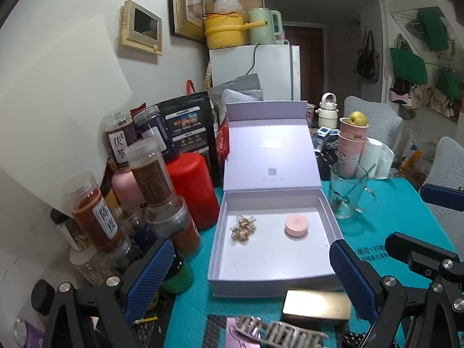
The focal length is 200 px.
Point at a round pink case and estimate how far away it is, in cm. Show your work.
Location: (296, 225)
Endpoints: (284, 226), (309, 226)
Apparent size = 309 − 284 = 25 px
Real size ≈ 5.1 cm
Distance from the camera = focal length × real size / apparent size = 200 × 5.1 / 25 = 40.8 cm
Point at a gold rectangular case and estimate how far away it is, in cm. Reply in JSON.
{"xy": [316, 307], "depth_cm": 22.3}
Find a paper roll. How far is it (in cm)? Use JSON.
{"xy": [376, 158], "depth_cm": 49.4}
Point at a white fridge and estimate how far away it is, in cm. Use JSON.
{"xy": [270, 69], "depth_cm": 95.7}
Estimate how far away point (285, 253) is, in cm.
35.2
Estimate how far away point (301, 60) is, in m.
3.15
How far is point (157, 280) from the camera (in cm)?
8.4
